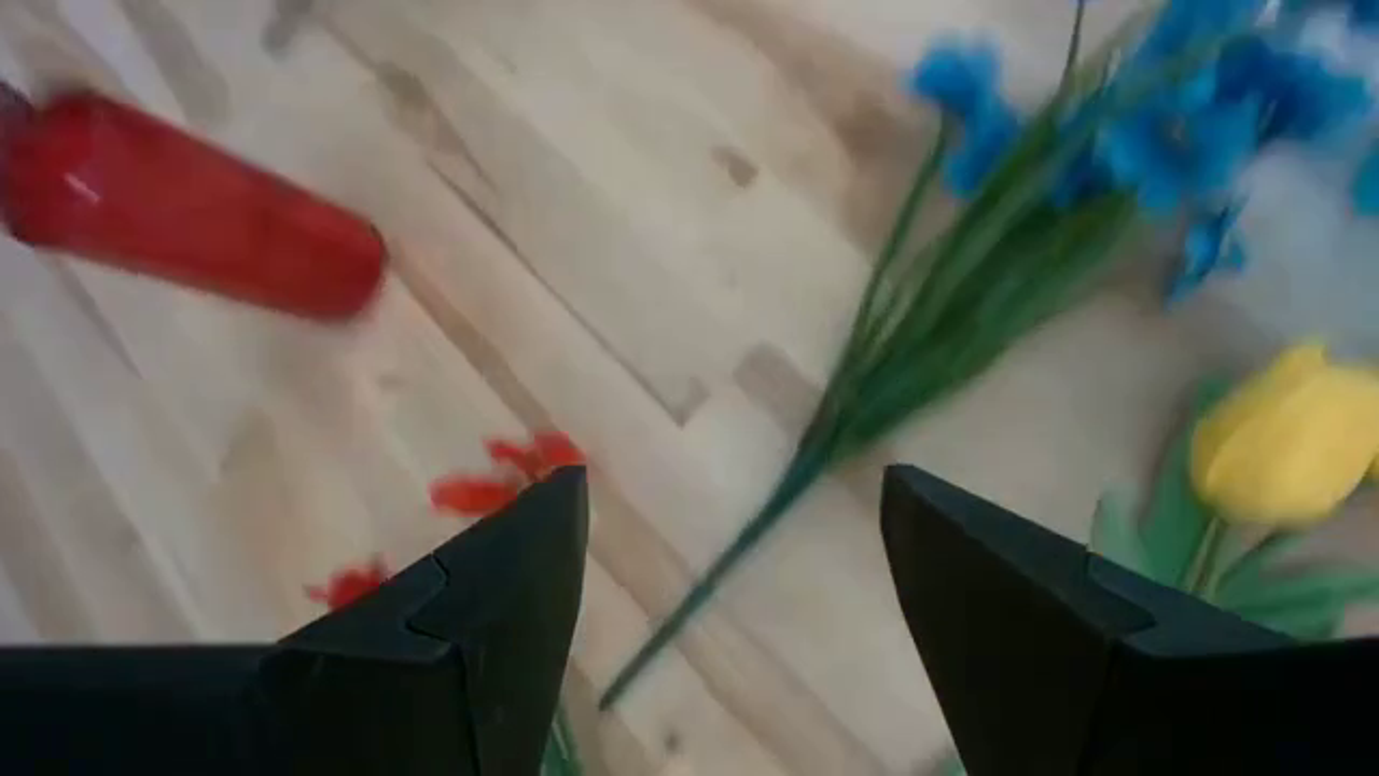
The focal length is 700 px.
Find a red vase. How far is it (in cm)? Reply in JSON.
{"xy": [121, 195], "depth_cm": 20.4}
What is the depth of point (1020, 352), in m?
0.219
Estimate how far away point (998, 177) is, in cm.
20.6
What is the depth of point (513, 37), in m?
0.299
